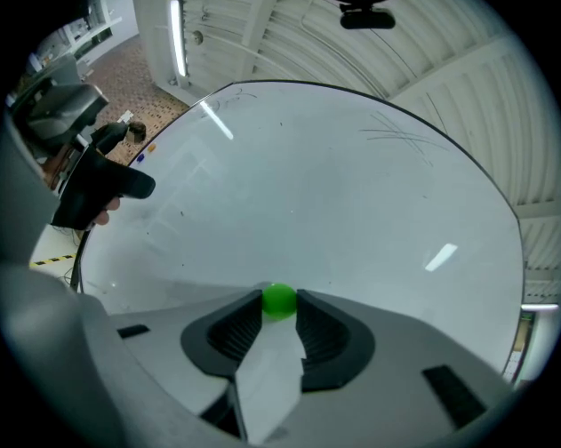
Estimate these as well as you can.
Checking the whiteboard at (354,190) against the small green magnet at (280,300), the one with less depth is the small green magnet.
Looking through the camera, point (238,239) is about 133 mm away.
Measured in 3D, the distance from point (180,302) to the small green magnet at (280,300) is 110 mm.
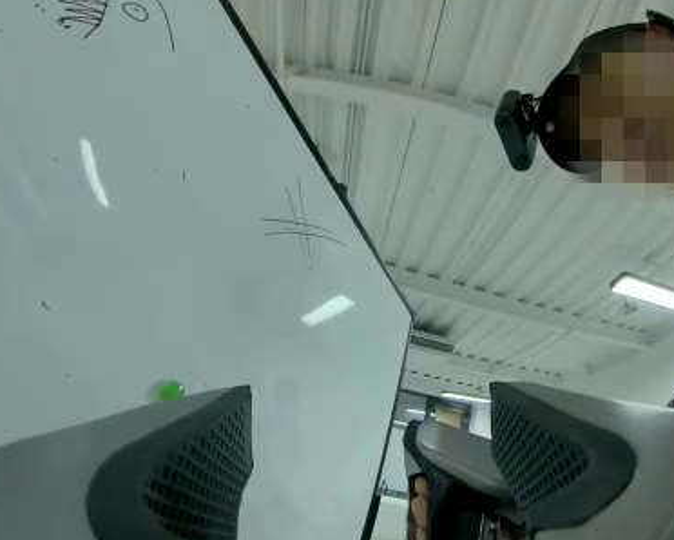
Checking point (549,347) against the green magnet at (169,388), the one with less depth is the green magnet at (169,388).
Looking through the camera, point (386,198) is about 2144 mm away.
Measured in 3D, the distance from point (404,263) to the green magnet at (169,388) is 2658 mm.
